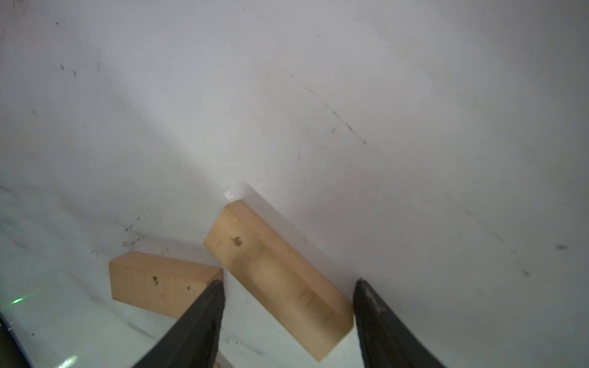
1. Camera-to-pixel [48, 262] range, in cm?
~17.6 centimeters
2. Please report the distance between the lens and the plain wood block located at [277, 277]. Measure in cm.
~9.5 centimeters
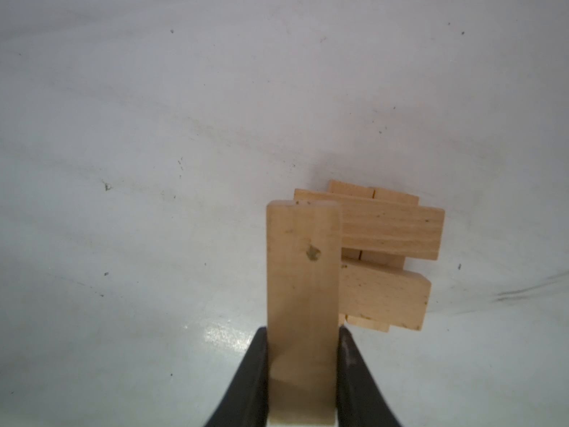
3. Camera-to-pixel [271, 258] range, in cm?
~8.2 centimeters
4. Please report the distance between the lens and the low tower located at [386, 229]. Measure in cm.
~11.8 centimeters
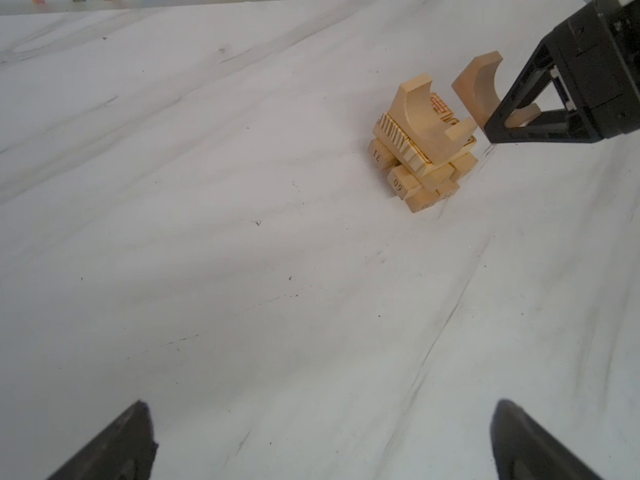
5. Camera-to-tower located at [415, 168] range, in cm?
~28.2 centimeters
6. Please report the distance between the lens and the arch-cut block located at [421, 113]. Measure in cm.
~27.5 centimeters
